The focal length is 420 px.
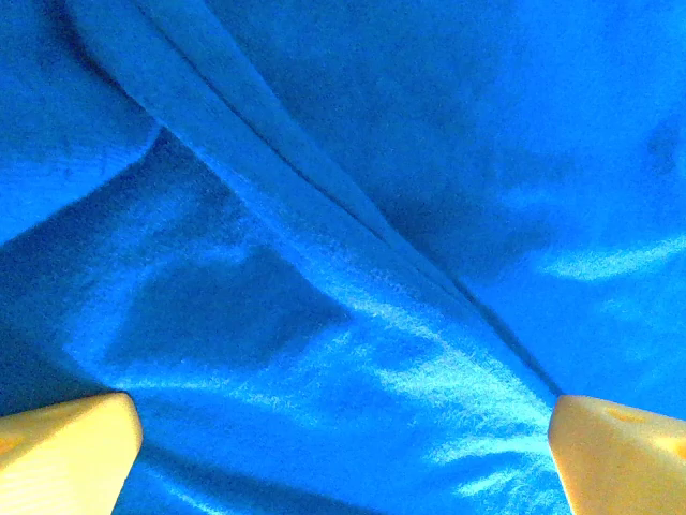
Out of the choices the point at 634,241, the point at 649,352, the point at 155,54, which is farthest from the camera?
the point at 649,352

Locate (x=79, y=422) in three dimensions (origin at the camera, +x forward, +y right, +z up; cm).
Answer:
(7.7, -4.8, -3.0)

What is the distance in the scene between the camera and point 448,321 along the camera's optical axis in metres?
0.12

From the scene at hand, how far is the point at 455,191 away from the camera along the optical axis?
0.367ft

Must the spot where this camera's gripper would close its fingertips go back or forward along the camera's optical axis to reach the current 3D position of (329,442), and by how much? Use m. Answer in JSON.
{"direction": "forward", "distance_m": 0.023}

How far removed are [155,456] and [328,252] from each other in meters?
0.06

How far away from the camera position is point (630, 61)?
129mm

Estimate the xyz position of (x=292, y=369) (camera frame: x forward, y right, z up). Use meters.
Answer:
(0.106, -0.011, -0.027)

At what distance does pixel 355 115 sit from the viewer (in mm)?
96

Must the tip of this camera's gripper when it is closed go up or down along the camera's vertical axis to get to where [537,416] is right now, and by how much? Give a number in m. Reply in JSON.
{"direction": "down", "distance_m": 0.022}

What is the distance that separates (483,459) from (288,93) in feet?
0.45

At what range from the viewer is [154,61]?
77 mm

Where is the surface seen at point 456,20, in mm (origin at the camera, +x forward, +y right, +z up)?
(102, 29, 58)

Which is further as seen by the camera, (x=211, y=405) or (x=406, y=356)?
(x=406, y=356)

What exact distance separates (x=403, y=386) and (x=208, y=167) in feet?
0.27

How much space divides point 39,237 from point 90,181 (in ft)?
0.05

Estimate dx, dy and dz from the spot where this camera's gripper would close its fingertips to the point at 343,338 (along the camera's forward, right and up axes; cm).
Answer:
(1.6, 0.1, 1.4)

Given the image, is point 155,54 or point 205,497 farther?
point 205,497

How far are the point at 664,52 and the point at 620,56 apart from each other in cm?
1.9

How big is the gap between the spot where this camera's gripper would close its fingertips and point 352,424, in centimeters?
2.8

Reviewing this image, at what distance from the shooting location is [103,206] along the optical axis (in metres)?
0.08

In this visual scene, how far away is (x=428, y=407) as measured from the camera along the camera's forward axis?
13.0 cm

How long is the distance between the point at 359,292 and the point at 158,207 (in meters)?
0.05

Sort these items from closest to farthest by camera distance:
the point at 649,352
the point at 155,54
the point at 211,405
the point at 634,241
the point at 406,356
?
the point at 155,54, the point at 211,405, the point at 406,356, the point at 634,241, the point at 649,352

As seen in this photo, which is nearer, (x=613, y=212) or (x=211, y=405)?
(x=211, y=405)

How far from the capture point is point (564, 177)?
0.13m

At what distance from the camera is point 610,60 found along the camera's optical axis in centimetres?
12.6
